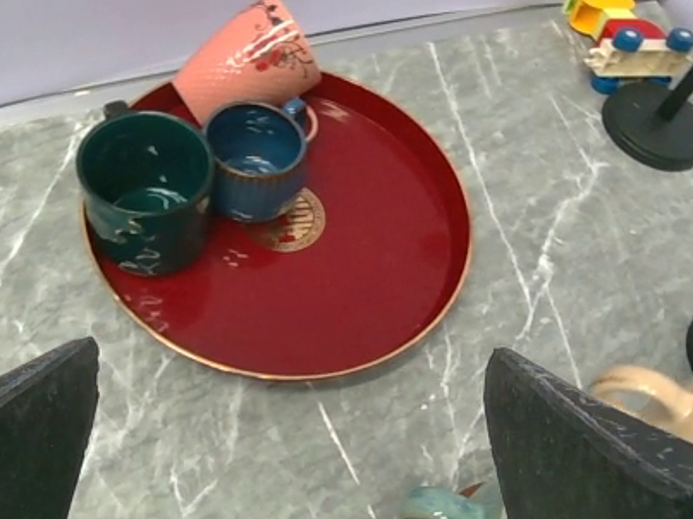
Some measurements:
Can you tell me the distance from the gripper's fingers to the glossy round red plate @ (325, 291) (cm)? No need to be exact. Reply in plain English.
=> 36 cm from the fingertips.
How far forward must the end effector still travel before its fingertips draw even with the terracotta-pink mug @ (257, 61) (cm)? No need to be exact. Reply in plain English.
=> Roughly 38 cm ahead of the tips.
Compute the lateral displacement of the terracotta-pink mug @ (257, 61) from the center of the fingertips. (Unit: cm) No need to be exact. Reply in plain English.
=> My estimate is 5 cm left.
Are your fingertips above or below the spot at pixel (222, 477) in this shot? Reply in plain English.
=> The fingertips appear above the spot at pixel (222, 477) in the shot.
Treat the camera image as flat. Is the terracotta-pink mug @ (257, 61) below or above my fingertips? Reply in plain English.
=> In the camera image, the terracotta-pink mug @ (257, 61) is above the fingertips.
